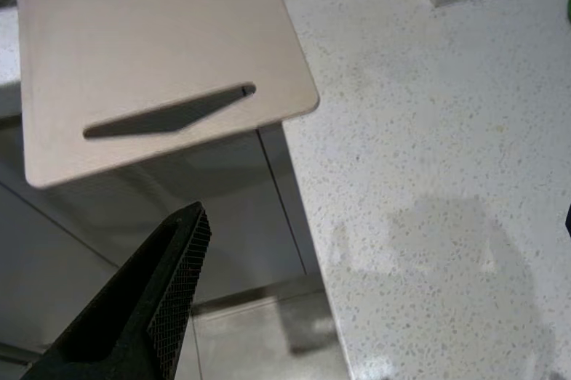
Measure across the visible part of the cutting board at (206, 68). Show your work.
True size ≈ 25.8 cm
Endpoints: (22, 76), (306, 64)
Size in pixels = √((306 - 22)² + (76 - 64)²) = 284 px
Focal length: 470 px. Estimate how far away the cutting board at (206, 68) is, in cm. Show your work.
Distance = focal length · true size / size in pixels = 470 · 25.8 / 284 = 42.7 cm
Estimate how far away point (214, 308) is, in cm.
115.4
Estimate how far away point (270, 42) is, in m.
0.436
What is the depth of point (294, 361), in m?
1.116
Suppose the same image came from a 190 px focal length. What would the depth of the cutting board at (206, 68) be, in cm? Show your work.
Distance = focal length · true size / size in pixels = 190 · 25.8 / 284 = 17.3 cm
